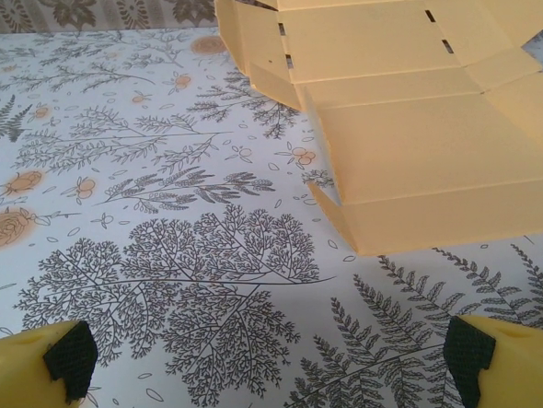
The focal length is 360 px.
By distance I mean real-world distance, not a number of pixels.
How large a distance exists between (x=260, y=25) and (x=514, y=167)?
237mm

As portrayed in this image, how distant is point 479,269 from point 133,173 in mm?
214

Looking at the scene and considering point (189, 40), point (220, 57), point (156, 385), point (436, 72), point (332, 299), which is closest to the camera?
point (156, 385)

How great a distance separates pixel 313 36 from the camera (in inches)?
12.96

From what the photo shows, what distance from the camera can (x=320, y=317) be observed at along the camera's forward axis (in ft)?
0.568

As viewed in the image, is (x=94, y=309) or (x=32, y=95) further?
(x=32, y=95)

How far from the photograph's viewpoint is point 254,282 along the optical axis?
18.6 cm

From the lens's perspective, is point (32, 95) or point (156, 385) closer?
point (156, 385)

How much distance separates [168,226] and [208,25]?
0.300 metres

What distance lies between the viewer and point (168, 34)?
37.1cm

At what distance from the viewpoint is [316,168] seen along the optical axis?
9.36 inches

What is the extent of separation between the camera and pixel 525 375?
6.9 centimetres

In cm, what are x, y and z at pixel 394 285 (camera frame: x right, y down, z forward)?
(6.2, 4.1, 18.2)

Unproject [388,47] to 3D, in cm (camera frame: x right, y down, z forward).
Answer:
(10.6, -14.1, 32.1)

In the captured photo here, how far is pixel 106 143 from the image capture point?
0.261 m

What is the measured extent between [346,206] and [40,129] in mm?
242

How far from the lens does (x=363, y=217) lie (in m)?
0.200

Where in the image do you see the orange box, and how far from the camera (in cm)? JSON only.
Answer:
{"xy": [411, 116], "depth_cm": 26.4}
